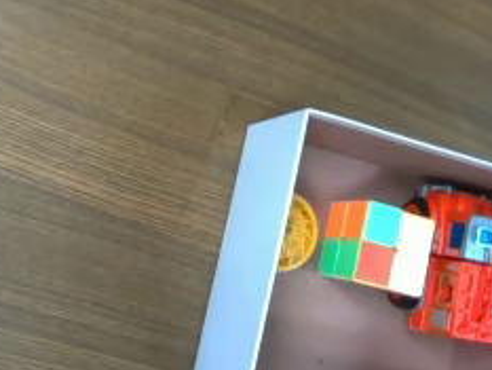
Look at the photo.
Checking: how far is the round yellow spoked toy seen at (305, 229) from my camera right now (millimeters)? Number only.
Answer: 449
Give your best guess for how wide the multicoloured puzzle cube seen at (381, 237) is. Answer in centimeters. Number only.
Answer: 6.6
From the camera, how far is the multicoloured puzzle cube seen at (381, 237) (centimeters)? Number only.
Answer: 41.9
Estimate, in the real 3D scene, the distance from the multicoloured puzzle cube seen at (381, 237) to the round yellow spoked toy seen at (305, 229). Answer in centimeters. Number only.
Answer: 5.2
